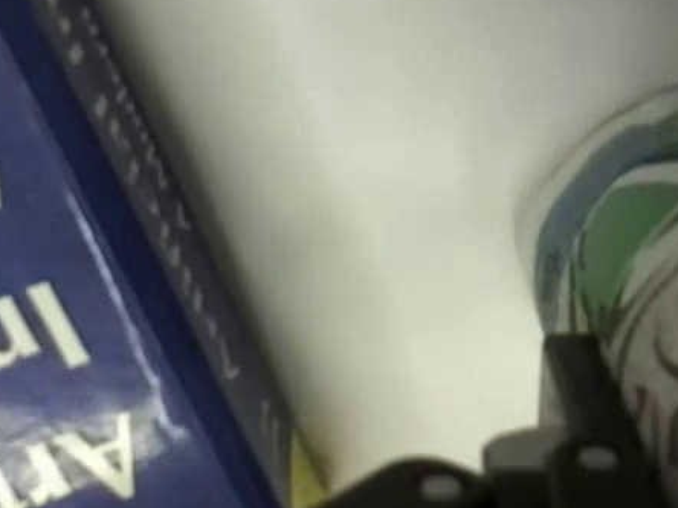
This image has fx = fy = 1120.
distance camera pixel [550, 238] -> approx. 20.2 cm
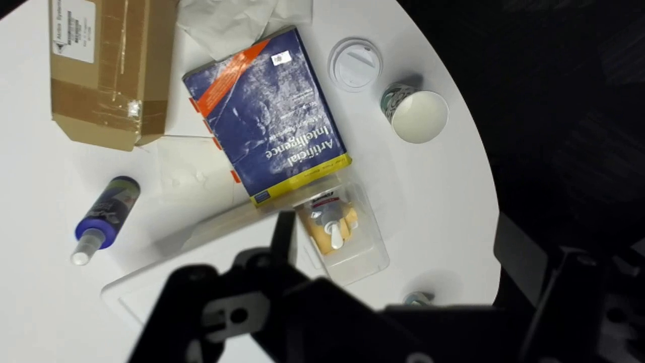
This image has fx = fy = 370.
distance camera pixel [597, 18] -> approx. 147.5 cm
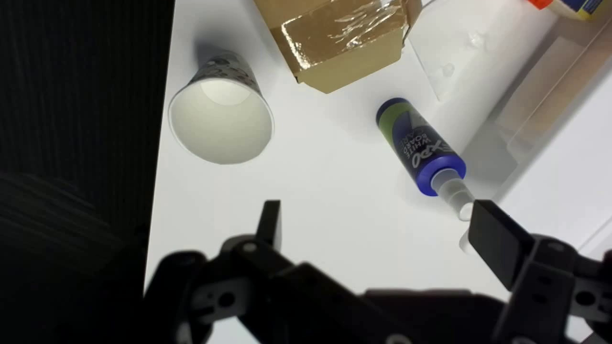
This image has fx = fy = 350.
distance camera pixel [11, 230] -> approx. 137.0 cm
